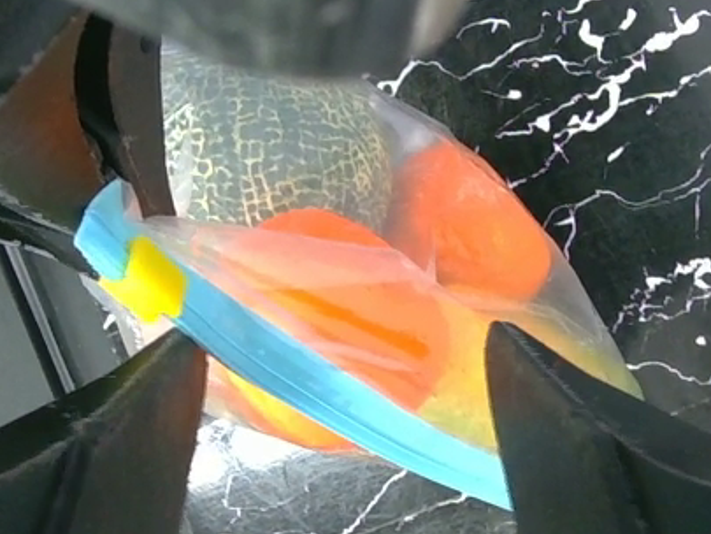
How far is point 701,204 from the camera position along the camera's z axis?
0.342 m

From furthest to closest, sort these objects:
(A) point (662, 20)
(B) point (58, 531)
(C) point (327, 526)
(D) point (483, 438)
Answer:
(C) point (327, 526), (A) point (662, 20), (D) point (483, 438), (B) point (58, 531)

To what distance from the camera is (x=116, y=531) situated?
0.307 ft

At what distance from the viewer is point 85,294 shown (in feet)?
1.290

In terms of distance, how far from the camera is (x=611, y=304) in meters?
0.349

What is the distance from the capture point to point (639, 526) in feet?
0.237

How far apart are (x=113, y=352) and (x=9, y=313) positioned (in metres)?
0.066

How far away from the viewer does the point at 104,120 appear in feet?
0.394

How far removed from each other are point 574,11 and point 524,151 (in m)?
0.077

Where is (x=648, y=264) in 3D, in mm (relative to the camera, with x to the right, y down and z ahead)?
(148, -2, 346)

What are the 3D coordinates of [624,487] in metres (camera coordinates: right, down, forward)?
(0.030, 0.024, 0.076)

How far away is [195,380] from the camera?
13.8 centimetres

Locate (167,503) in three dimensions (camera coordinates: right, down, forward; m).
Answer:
(-0.032, 0.040, 0.118)

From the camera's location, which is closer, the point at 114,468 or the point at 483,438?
the point at 114,468

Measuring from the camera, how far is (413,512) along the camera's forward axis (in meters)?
0.365

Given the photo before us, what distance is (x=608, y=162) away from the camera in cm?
34.8

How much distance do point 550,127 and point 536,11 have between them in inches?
2.40

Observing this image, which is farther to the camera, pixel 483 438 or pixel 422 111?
pixel 422 111

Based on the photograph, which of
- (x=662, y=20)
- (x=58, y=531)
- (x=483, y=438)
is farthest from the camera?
(x=662, y=20)

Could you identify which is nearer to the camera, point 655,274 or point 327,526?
point 655,274

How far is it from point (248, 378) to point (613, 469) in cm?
8.8

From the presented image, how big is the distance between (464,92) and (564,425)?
0.937 ft

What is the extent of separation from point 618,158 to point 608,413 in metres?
0.283
